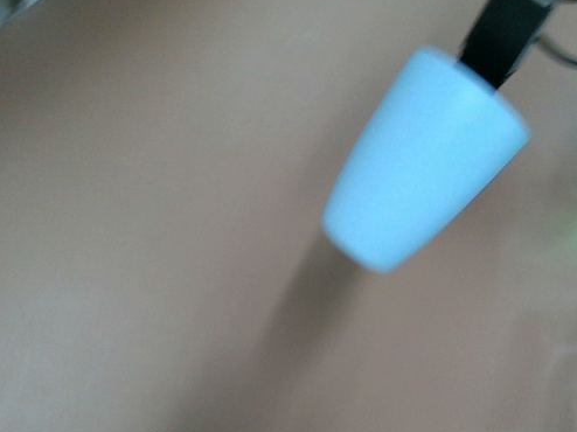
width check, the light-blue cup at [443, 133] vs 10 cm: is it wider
Nope.
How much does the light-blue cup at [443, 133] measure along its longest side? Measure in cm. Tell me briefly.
Along its longest axis, the light-blue cup at [443, 133] measures 12.0 cm.
